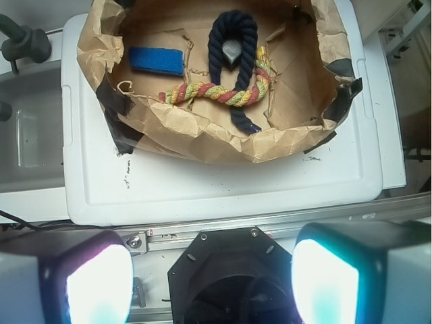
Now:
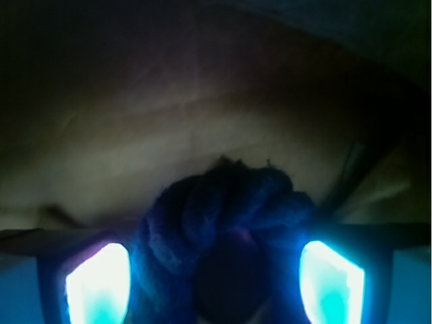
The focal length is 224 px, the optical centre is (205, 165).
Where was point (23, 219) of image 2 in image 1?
[171, 33]
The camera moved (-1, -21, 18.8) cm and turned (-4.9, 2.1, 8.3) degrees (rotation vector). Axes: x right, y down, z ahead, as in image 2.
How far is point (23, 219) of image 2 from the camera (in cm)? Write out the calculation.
Same point in image 1: (171, 33)
Lens distortion: too large to triangulate
Depth ≈ 8.2 cm
